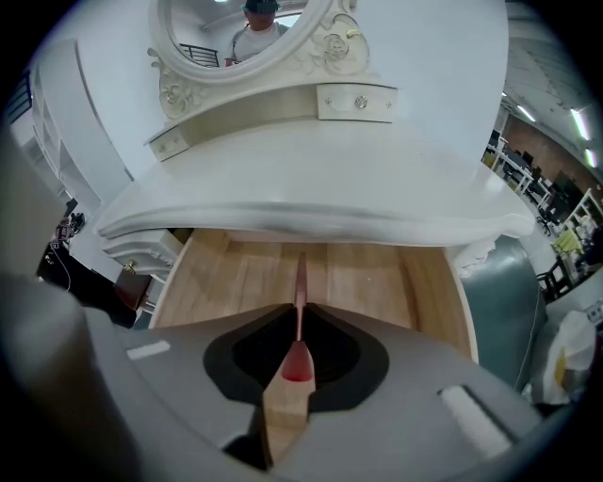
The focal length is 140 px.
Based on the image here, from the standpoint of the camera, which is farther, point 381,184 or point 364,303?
point 364,303

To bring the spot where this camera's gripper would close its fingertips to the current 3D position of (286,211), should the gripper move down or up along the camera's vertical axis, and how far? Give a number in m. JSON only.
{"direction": "up", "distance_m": 0.072}

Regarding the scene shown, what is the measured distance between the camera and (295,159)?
14.4 centimetres

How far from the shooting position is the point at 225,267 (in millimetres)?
227

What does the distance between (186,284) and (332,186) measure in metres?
0.21

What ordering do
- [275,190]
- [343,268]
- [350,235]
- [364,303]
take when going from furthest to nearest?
[343,268] > [364,303] > [275,190] > [350,235]

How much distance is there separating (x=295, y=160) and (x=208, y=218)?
10.5 centimetres

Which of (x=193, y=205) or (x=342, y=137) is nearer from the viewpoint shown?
(x=193, y=205)

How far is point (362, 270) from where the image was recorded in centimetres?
20.2

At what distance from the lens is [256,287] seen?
20.4 centimetres

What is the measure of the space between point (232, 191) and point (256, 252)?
0.14m

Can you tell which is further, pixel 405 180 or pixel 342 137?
pixel 342 137

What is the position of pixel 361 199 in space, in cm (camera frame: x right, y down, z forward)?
(4.3, -2.9, 9.5)

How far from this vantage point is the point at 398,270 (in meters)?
0.19

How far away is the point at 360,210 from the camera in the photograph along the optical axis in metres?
0.09

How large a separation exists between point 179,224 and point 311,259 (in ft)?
0.59

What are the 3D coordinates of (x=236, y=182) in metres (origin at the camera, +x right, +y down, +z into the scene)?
(-0.065, -0.057, 0.131)

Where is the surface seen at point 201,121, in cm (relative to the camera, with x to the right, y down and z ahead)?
(-30.4, -36.0, 30.9)

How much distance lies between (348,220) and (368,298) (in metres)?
0.14

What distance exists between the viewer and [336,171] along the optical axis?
12.0 cm

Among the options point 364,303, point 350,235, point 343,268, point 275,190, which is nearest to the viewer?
point 350,235

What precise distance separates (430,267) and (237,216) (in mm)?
218

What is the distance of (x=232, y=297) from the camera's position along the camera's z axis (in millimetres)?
197

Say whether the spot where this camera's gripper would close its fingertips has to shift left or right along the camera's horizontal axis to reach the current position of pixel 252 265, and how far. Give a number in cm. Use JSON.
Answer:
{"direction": "left", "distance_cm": 7.1}

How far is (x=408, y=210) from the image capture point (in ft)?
0.28

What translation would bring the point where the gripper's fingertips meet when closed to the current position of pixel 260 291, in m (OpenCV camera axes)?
(-0.052, 0.024, 0.093)

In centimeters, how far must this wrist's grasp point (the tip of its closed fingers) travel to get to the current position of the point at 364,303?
11.8
